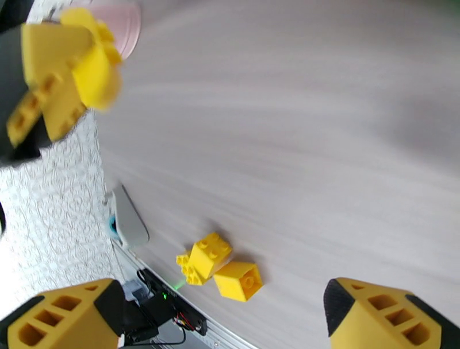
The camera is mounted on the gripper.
Find the offset of the pink cup at pixel (x=118, y=16) from the fingertip point, expressed in the gripper frame. A rough figure will do.
15 centimeters left, 16 centimeters up, 25 centimeters forward
